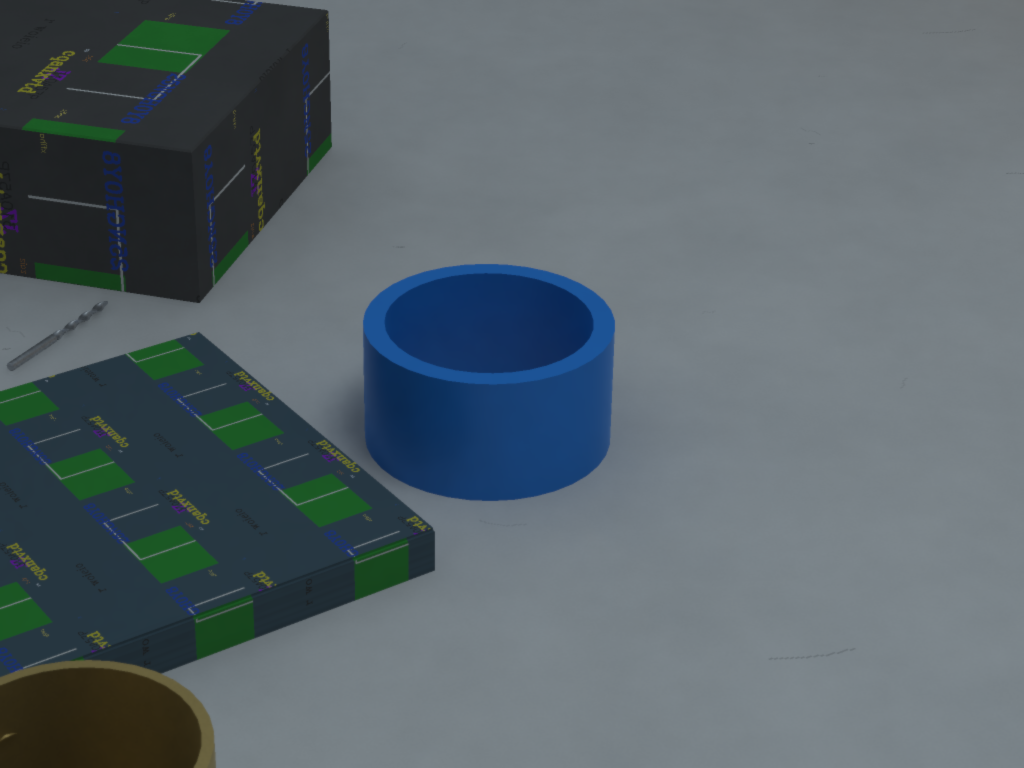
Prompt: Measure the straight-line distance from point 276,0 to point 168,467. I need it in cm. Number only.
Response: 49.8

Prompt: point 321,150 vs point 168,467, which is further away
Response: point 321,150

Prompt: Answer this for the image: point 276,0 closer to the camera than point 849,309? Answer yes or no.
Response: No

